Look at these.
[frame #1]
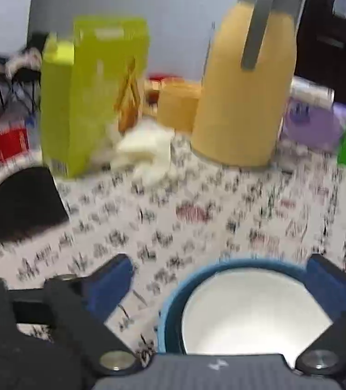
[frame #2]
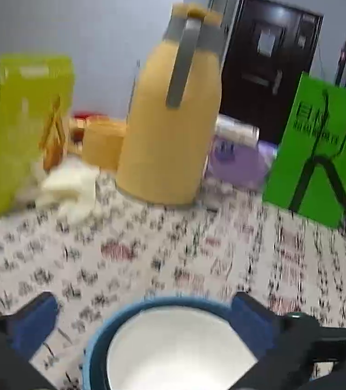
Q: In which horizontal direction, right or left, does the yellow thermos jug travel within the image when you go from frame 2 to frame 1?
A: right
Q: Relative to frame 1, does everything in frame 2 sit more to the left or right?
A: left
